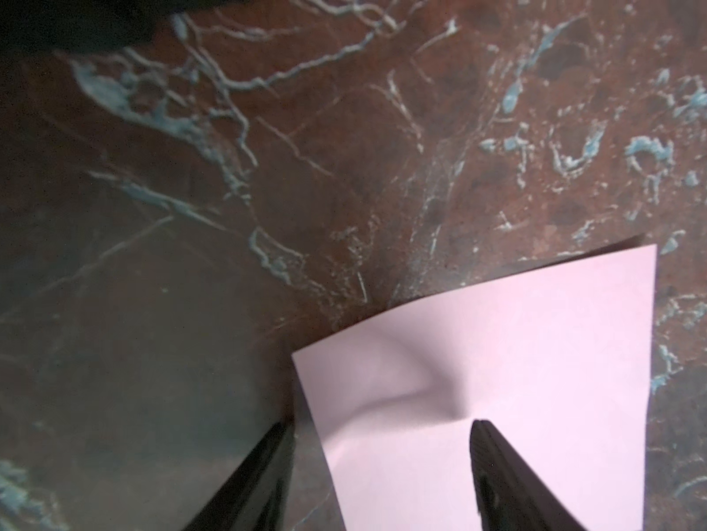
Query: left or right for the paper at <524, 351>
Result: Right, judging by the image.
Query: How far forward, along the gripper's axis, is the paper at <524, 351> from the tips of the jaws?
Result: Roughly 0.016 m.
